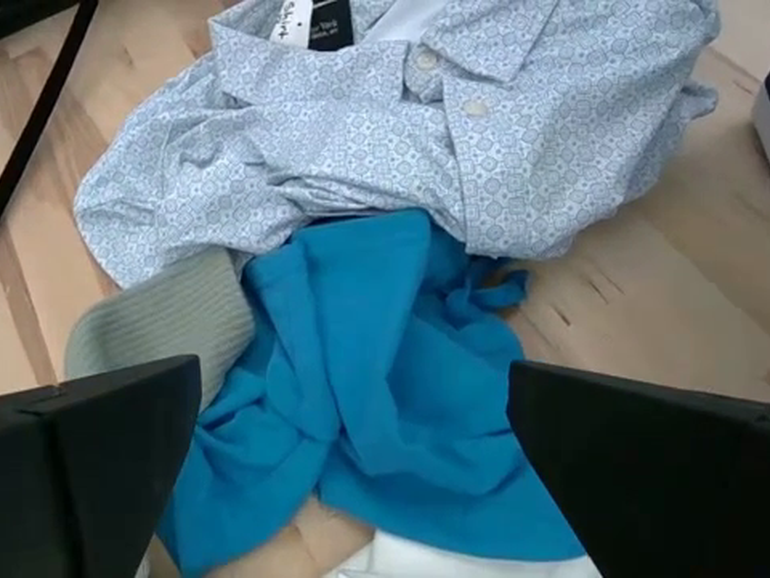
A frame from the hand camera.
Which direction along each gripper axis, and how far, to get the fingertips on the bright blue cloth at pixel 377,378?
1.9 centimetres right, 5.7 centimetres down and 10.0 centimetres forward

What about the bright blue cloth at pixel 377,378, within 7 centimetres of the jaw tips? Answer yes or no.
no

